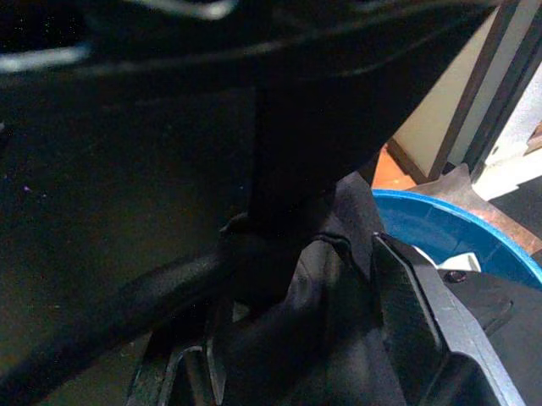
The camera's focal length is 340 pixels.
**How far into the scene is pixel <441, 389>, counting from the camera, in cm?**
6.8 cm

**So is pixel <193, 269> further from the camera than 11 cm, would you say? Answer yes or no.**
No

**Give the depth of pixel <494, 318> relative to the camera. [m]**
0.266 m

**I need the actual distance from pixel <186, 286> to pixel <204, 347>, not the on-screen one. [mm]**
13 mm

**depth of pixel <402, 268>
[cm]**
8.5 cm

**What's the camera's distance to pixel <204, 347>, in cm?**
7.2 cm

